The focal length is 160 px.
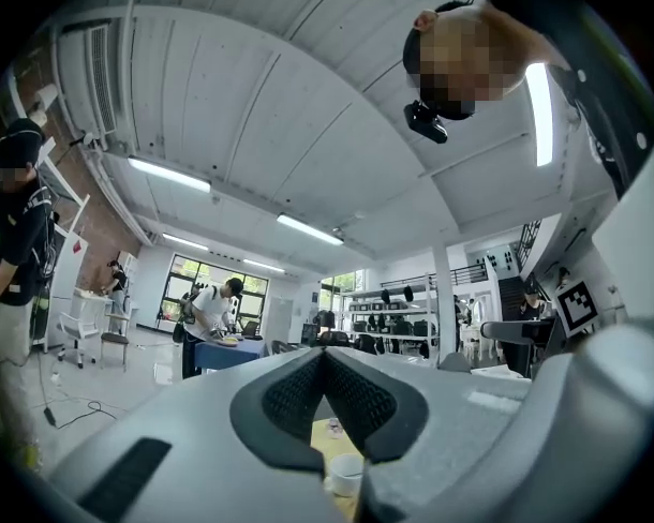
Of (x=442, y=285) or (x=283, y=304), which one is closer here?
(x=442, y=285)

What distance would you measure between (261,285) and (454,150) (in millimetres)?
6167

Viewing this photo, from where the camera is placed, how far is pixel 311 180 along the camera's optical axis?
6.695ft

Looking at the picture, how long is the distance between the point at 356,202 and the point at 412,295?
1.734 meters

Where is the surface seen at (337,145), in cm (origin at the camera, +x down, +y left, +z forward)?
(-126.8, -11.3, 153.1)

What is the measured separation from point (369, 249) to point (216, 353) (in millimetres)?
3506

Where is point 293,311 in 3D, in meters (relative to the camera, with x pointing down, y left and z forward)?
(1.929, 1.303, 5.981)

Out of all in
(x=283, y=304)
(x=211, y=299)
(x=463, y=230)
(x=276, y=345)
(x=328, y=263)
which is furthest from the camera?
(x=283, y=304)

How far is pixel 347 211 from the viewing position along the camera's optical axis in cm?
260.1

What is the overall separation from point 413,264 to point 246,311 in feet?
24.812

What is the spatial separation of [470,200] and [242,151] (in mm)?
3233

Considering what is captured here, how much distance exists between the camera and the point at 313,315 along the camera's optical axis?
6441 millimetres

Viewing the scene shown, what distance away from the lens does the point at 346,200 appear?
7.716ft

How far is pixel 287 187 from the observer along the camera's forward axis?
7.134 ft

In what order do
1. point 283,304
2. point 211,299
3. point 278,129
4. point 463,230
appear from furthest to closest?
point 283,304
point 463,230
point 211,299
point 278,129

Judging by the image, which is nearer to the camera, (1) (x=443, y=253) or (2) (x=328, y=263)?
(1) (x=443, y=253)

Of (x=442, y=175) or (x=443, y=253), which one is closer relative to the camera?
(x=442, y=175)

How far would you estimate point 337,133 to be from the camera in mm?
1398

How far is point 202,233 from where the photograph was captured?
333.4cm

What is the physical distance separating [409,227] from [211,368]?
11.701ft

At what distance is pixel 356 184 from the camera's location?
2.042 meters

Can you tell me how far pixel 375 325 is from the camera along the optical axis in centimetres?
285.3

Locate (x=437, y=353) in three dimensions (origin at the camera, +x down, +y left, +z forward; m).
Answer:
(1.567, -1.903, 2.217)
